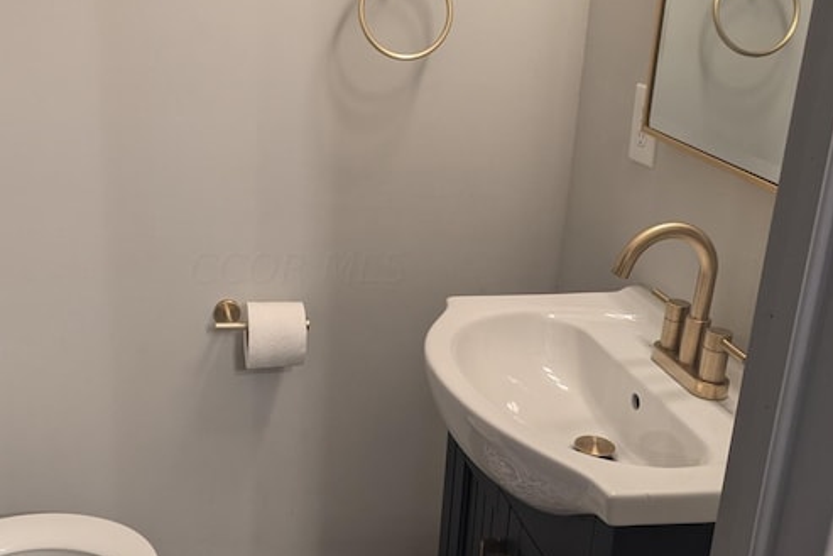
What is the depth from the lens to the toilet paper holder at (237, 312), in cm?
206.4
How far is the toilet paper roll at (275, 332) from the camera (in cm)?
201.8
